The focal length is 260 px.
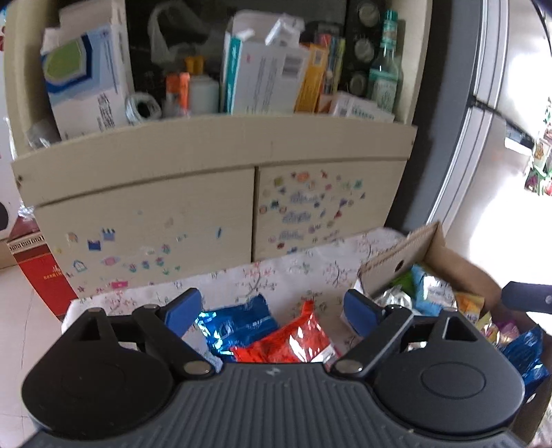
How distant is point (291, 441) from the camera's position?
0.121ft

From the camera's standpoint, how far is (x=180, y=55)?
247mm

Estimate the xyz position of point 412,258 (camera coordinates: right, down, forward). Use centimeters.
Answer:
(20.3, 4.0, 33.3)

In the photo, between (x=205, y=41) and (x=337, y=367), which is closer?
(x=337, y=367)

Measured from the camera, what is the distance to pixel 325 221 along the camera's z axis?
15.21 inches

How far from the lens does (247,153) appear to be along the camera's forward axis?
0.884ft

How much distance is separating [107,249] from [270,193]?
0.213 meters

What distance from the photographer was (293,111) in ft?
0.898

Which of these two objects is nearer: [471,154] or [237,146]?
[237,146]

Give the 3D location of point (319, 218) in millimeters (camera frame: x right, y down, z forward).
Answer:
(70, -19, 378)

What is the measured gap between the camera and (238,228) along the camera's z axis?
1.071ft

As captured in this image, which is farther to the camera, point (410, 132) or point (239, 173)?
point (410, 132)

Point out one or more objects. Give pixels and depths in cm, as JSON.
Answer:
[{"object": "red snack packet", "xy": [293, 341], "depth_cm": 21.0}, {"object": "counter", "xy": [297, 272], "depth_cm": 36.5}, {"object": "blue snack packet", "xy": [238, 324], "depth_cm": 23.4}]

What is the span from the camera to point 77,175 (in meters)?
0.198

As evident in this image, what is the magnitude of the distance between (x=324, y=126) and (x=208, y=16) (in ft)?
0.692

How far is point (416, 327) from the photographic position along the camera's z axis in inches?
3.17

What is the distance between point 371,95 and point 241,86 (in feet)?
0.773

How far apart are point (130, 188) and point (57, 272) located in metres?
0.398
